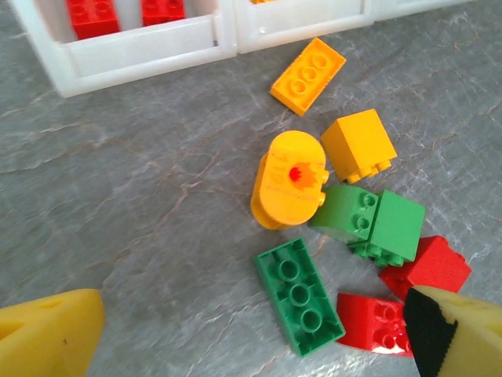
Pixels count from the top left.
offset from gripper axis to the orange cube at (358, 144) ... Right: 73 millimeters, then up: 8 millimeters.
the flat green brick at (300, 295) L-R distance from jaws ... Right: 31 millimeters.
remaining stroke from fingertips to the flat green brick at (300, 295) ... 75 millimeters.
